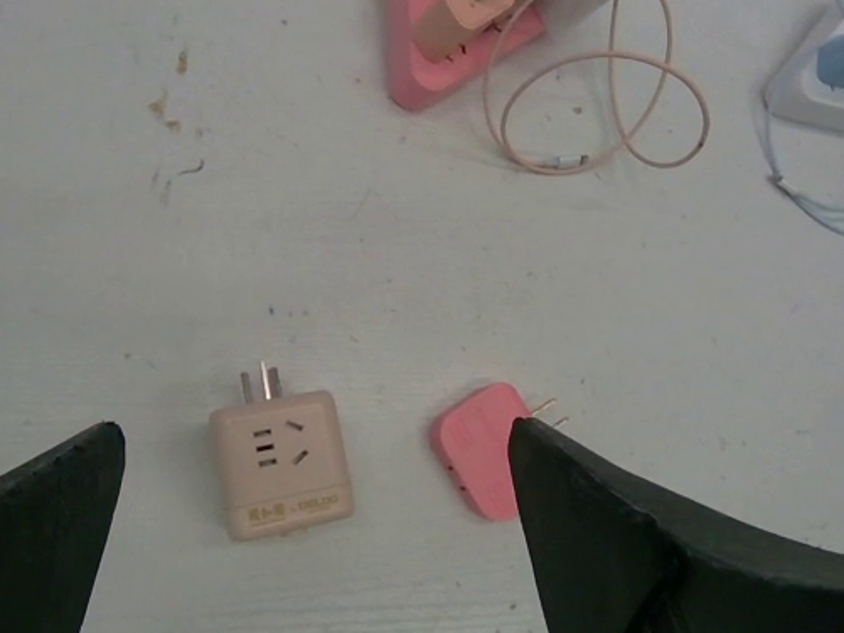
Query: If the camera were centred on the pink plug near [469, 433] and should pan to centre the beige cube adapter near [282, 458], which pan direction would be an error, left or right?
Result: Right.
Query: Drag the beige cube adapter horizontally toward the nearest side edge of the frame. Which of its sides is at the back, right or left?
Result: Right.
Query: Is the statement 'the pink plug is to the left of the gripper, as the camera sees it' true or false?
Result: False.
